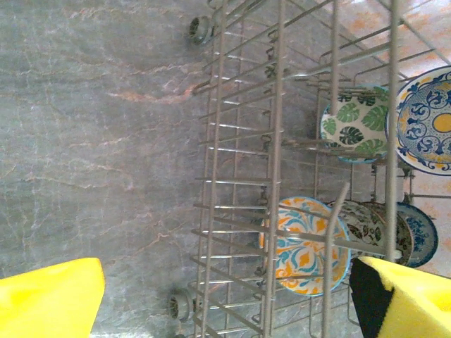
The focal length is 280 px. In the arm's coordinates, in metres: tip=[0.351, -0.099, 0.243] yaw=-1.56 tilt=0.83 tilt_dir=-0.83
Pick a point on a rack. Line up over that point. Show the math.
Rack: pixel (248, 66)
Where the gripper would land: (82, 218)
Gap right in the image ≈ 0.221 m
Gap up in the image ≈ 0.210 m
Image right, in the arm's axes = (cos(yaw), sin(yaw)) = (cos(-1.56), sin(-1.56)) = (0.011, -1.000)
Image up, in the arm's axes = (-sin(yaw), cos(yaw)) = (1.000, 0.011)
Move = gap right × image right + gap up × image up = 0.221 × (0.011, -1.000) + 0.210 × (1.000, 0.011) = (0.212, -0.219) m
Target = tip + move = (0.351, -0.099) + (0.212, -0.219) = (0.563, -0.318) m
Distance to move = √(0.212² + (-0.219)²) = 0.305 m
Already lined up (within 0.02 m)? 0.305 ≥ 0.02, so no
